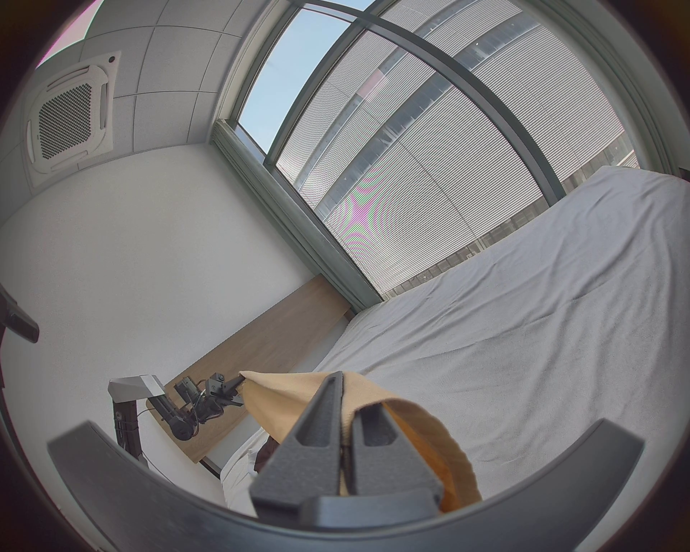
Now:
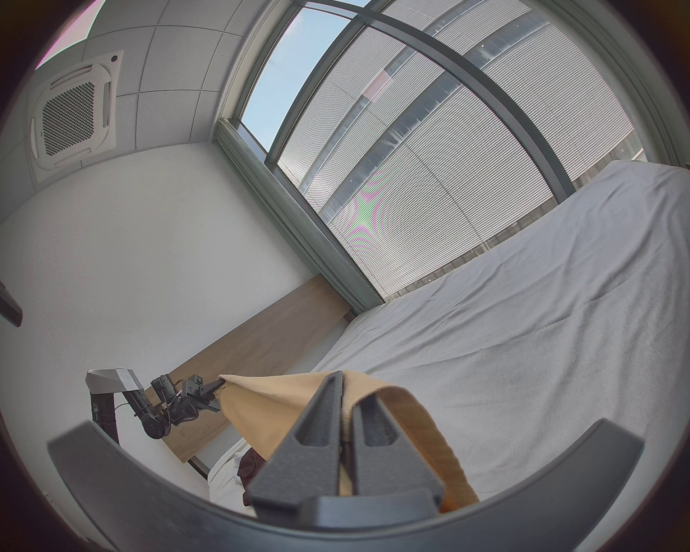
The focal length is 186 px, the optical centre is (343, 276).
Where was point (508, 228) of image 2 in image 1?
[501, 225]
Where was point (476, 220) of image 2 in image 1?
[470, 217]
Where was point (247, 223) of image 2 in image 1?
[248, 225]
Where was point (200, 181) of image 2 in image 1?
[199, 183]
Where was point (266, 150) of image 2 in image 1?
[265, 152]
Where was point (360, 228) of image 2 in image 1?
[355, 226]
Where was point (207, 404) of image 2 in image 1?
[231, 400]
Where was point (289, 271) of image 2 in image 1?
[290, 271]
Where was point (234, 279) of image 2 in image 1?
[237, 280]
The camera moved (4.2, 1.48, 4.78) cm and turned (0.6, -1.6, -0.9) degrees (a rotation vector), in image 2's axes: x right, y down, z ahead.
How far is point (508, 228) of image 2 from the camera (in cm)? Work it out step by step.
Same point in image 1: (501, 225)
Lens distortion: too large to triangulate
Estimated depth ≈ 81.8 cm
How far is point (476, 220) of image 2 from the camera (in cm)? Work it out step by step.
Same point in image 1: (470, 217)
Lens distortion: too large to triangulate
Estimated depth ≈ 90.9 cm
